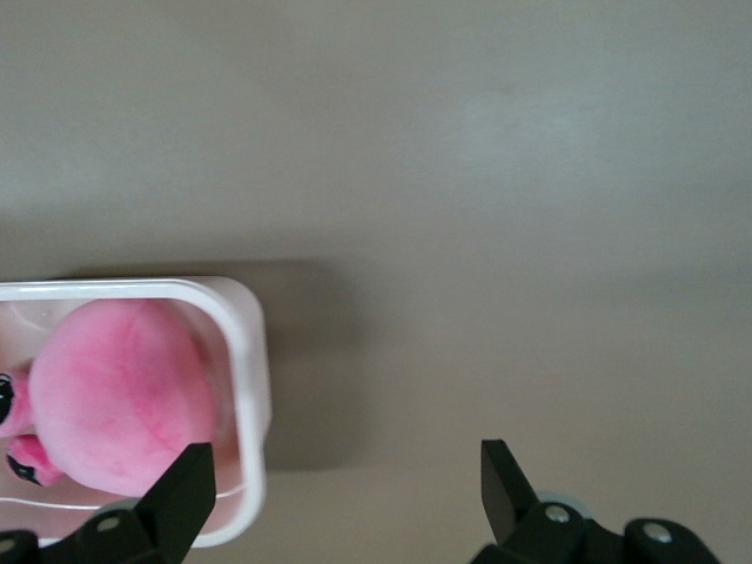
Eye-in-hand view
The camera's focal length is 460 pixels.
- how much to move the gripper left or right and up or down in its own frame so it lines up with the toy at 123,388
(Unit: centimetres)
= left: 19.3, then down: 4.8
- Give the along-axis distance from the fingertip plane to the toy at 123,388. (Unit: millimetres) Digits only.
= 198
